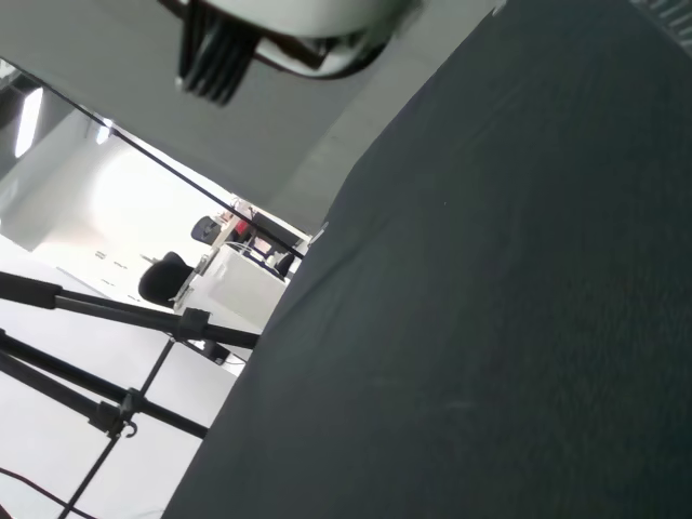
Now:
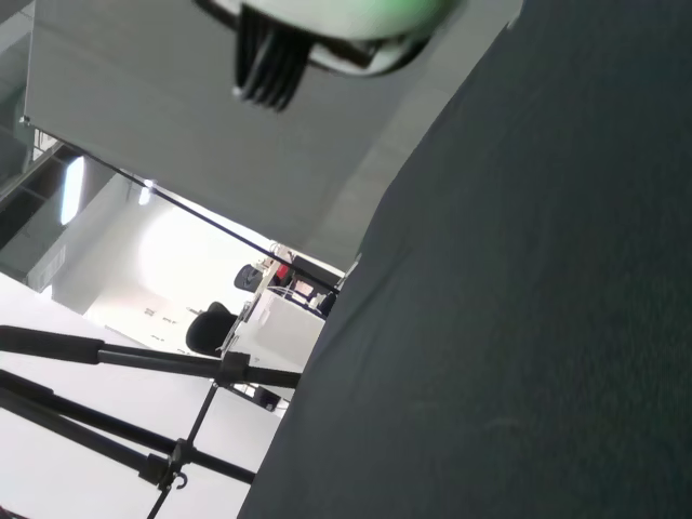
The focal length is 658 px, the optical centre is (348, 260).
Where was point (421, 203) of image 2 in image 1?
[393, 181]
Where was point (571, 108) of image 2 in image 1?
[549, 111]
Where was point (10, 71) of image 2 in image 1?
out of view
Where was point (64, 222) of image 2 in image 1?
[18, 154]
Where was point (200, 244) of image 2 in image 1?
[158, 191]
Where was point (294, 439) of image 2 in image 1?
[250, 399]
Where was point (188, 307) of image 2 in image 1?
[141, 254]
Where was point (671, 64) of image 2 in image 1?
[649, 85]
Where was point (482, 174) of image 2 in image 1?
[457, 162]
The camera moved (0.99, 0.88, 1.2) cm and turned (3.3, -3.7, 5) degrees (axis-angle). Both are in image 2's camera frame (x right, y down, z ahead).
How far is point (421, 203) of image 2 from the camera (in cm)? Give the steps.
Same point in image 1: (393, 181)
Lens distortion: small
Corrected for the turn = (393, 181) rotated by (-3.3, 3.7, -5) degrees = (430, 213)
Parallax in y = 213 − 203 = 10 px
Pixels from centre = 213 − 260 = -47 px
Depth = (focal length × move down − pixels from centre × move ahead) ÷ parallax = (658 × 0.88 − (-47) × 1.2) ÷ 10 = (579.04 − (-56.4)) ÷ 10 = 635.44 ÷ 10 = 63.5 cm
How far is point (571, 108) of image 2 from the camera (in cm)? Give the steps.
Same point in image 1: (549, 111)
Lens distortion: small
Corrected for the turn = (549, 111) rotated by (-3.3, 3.7, -5) degrees = (581, 129)
Parallax in y = 129 − 108 = 21 px
Pixels from centre = 129 − 260 = -131 px
Depth = (focal length × move down − pixels from centre × move ahead) ÷ parallax = (658 × 0.88 − (-131) × 1.2) ÷ 21 = (579.04 − (-157.2)) ÷ 21 = 736.24 ÷ 21 = 35.1 cm
